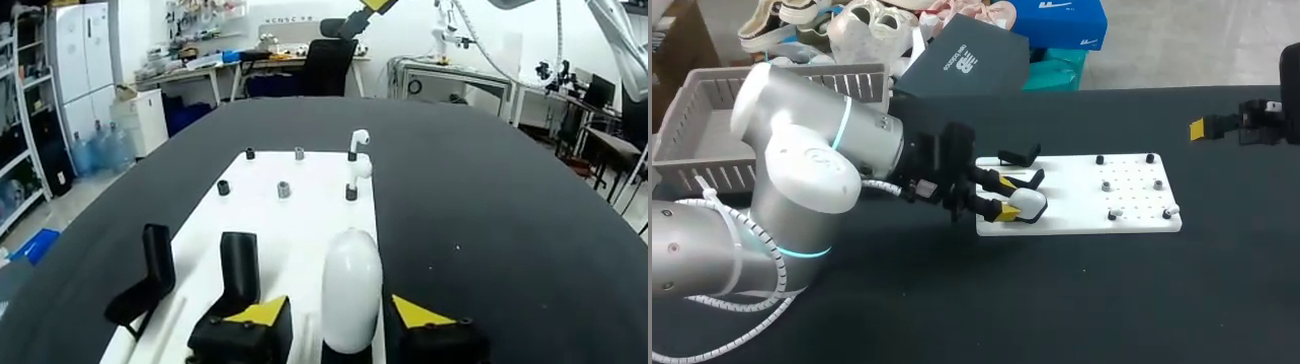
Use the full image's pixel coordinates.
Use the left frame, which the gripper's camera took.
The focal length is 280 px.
[request] For my lab report, what is the width of the white earbud case located at (351, 287)?
Options: 42 millimetres | 81 millimetres | 22 millimetres
[reply] 22 millimetres
[request] Report the point-to-point distance between the white board located at (292, 211) and the white earbud case located at (351, 287).
Options: 142 millimetres | 273 millimetres | 74 millimetres | 38 millimetres
[reply] 142 millimetres
[request] Find the distance between the white earbud case located at (351, 287) and the camera.
Options: 56 millimetres | 93 millimetres
[reply] 93 millimetres
